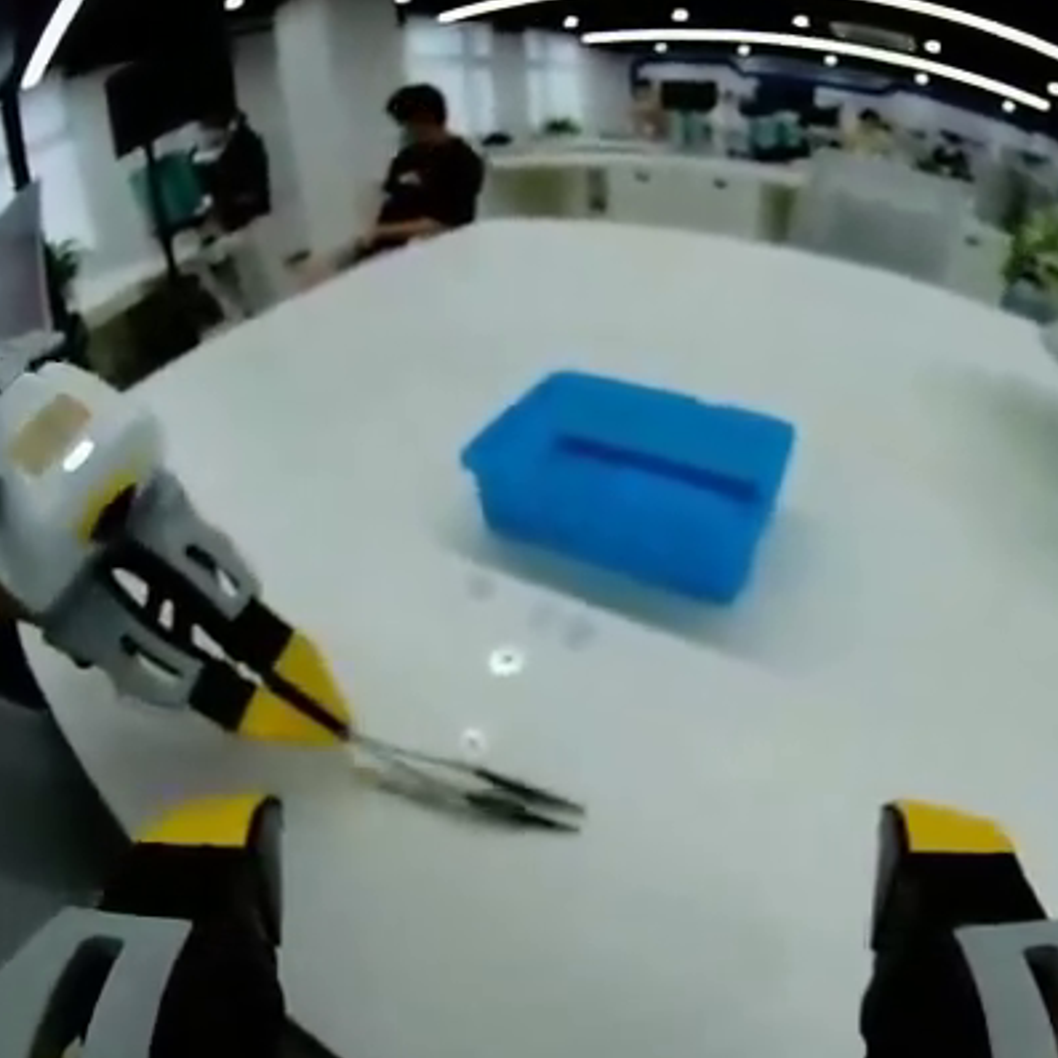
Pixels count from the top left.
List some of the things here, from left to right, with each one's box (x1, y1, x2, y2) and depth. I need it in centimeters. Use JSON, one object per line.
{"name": "blue plastic box", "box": [461, 373, 794, 602], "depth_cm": 36.8}
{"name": "computer monitor", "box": [658, 80, 720, 112], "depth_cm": 391.6}
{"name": "computer monitor", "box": [752, 77, 815, 115], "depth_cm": 369.8}

